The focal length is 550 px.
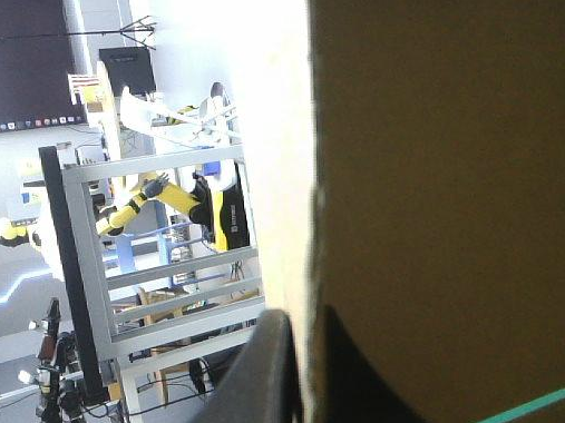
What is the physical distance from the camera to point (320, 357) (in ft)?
0.30

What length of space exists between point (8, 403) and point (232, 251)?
134.4 centimetres

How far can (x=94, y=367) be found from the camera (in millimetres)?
2133

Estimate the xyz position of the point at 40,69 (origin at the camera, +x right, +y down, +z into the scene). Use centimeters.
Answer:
(-220.7, -130.2, 510.7)

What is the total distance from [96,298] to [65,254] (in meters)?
0.21

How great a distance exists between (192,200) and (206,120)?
52.83 inches

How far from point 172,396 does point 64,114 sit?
322.6 centimetres

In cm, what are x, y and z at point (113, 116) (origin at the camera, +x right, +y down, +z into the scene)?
(-134.0, -75.7, 440.0)

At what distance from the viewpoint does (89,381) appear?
84.00 inches

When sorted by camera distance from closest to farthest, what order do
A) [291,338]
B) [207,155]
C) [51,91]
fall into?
[291,338] < [207,155] < [51,91]

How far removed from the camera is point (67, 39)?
16.870ft

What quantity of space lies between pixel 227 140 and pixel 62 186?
0.71 m

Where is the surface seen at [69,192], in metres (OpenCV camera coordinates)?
(-0.761, -0.070, 1.999)

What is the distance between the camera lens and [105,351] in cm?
214.0

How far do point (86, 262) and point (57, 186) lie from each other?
301 mm

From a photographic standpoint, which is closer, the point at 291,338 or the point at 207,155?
the point at 291,338

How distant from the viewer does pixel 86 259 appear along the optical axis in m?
2.06

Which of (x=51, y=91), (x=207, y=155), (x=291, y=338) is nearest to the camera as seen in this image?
(x=291, y=338)

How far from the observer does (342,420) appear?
0.245 ft

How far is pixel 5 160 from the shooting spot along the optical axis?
5.09 m

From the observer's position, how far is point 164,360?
2257 millimetres

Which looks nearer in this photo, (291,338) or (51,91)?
(291,338)

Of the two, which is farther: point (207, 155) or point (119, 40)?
point (119, 40)
